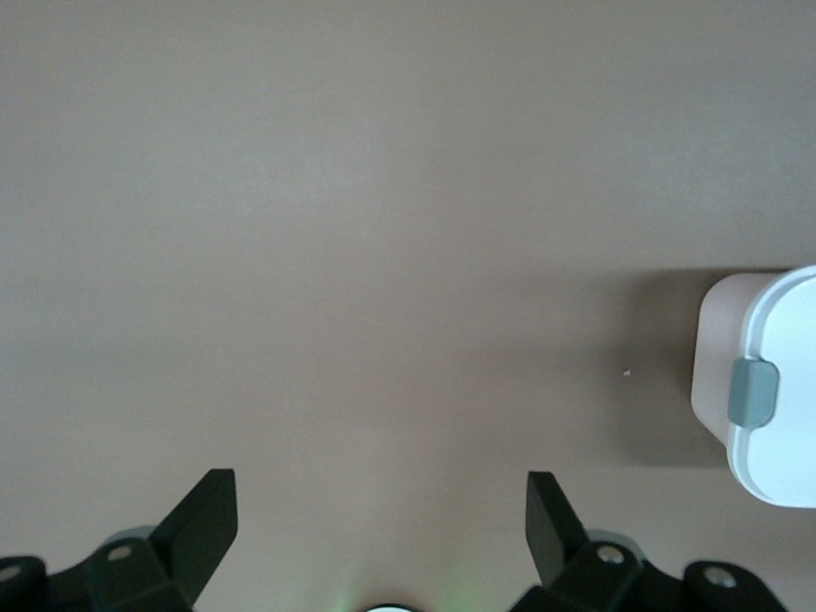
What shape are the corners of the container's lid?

The visible corners of the lid are rounded.

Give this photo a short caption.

Lidded container near a robot gripper

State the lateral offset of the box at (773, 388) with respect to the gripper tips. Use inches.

13.4 in to the right

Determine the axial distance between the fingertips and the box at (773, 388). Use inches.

11.1 in

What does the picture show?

A white container with a grey-blue clip on its lid sits at the right edge of a plain greyish surface, with two black gripper fingers at the bottom of the view.

